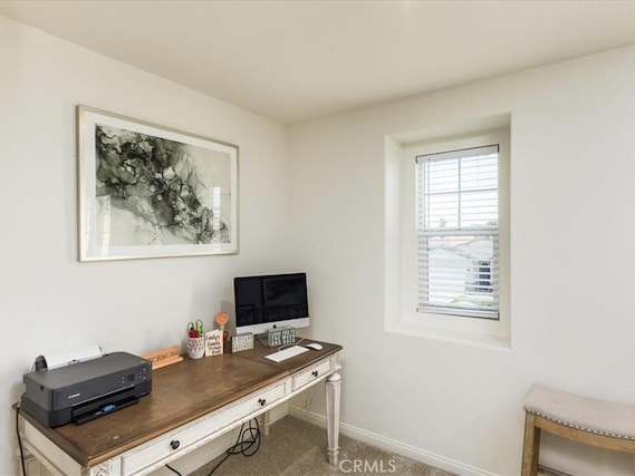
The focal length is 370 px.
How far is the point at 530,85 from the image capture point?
2.00 meters

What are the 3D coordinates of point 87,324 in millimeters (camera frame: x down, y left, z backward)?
(428, 1130, -1808)

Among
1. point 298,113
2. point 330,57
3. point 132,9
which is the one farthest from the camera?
point 298,113

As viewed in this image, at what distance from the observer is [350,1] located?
1447mm

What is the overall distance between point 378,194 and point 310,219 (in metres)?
0.62

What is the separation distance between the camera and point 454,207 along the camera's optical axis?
2.48 m

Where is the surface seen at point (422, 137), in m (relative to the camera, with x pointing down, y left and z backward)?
(-0.69, -0.73, -2.52)

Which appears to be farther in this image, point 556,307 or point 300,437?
point 300,437

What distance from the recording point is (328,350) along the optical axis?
2349mm

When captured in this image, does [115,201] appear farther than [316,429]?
No

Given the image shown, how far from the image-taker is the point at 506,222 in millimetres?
2272

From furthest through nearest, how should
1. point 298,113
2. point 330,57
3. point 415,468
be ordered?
point 298,113
point 415,468
point 330,57

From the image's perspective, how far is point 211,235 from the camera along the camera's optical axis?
7.91 ft

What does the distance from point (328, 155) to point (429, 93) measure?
834 millimetres

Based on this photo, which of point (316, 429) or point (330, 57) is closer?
point (330, 57)

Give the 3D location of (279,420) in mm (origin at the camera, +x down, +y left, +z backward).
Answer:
(1438, 297, -2877)

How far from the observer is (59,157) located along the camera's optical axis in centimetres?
172

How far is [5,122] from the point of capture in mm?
1567

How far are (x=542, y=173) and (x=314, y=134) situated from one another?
1.61 metres

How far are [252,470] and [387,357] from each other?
1.10 m

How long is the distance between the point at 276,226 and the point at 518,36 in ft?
6.43

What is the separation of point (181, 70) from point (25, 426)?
1.85 m

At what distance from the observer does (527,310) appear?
200 centimetres
